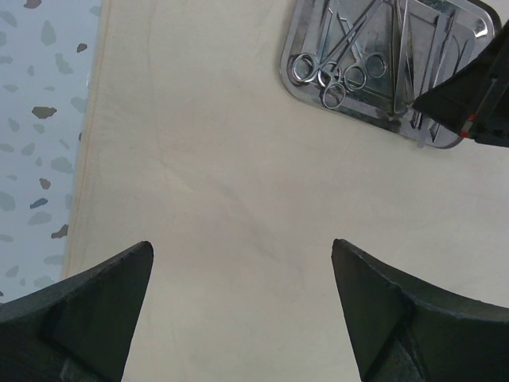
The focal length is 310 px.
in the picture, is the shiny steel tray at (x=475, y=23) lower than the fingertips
No.
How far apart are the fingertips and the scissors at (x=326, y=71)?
From the fingertips, the distance to the scissors at (x=326, y=71) comes to 25 centimetres.
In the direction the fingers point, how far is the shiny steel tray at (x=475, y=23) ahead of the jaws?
Along where the gripper points, the separation between its tips and the shiny steel tray is 30 centimetres.
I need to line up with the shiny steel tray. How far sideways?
The left-right offset of the shiny steel tray with respect to the end effector is 26 centimetres right.
